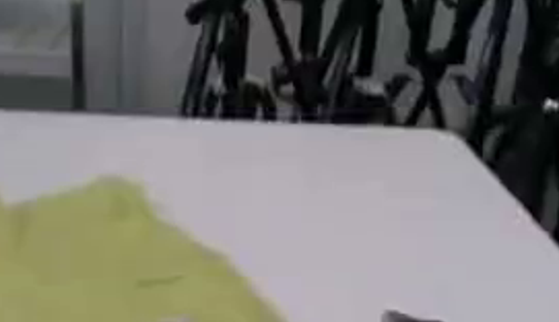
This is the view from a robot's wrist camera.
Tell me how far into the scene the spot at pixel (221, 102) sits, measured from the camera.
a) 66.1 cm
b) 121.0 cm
b

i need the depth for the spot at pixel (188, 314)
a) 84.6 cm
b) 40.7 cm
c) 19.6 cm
b

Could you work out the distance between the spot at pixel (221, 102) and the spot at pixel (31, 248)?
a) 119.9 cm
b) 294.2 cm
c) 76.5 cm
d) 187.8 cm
c

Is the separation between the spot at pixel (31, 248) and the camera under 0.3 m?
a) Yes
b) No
b

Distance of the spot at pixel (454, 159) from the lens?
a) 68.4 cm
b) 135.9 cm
a

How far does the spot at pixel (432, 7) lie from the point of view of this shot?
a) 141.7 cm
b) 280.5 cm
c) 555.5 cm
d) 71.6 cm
a

